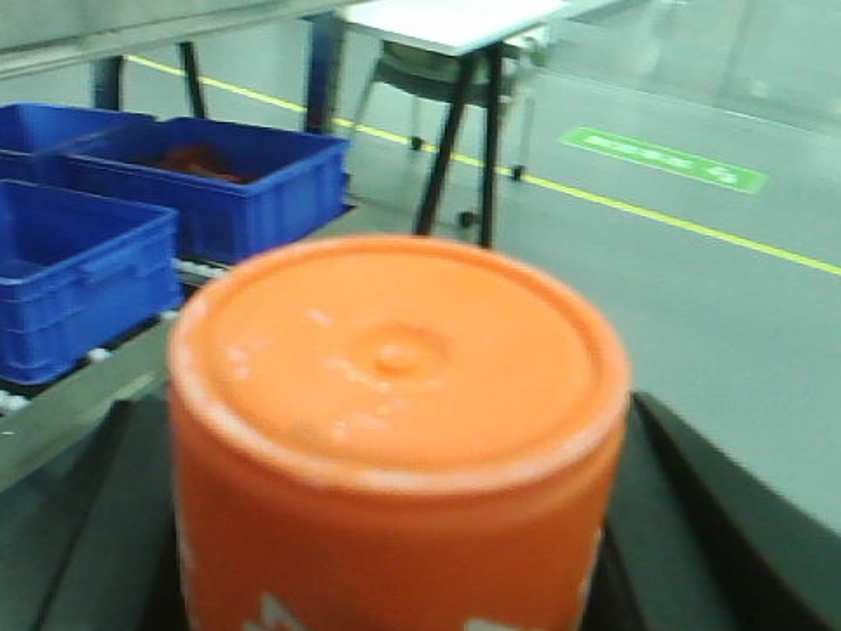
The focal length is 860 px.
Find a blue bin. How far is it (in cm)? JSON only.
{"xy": [232, 222], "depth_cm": 158.8}
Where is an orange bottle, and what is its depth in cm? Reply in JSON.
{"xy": [398, 405], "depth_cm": 8.0}
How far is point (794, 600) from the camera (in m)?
0.084
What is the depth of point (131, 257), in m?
1.333
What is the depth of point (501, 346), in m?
0.088
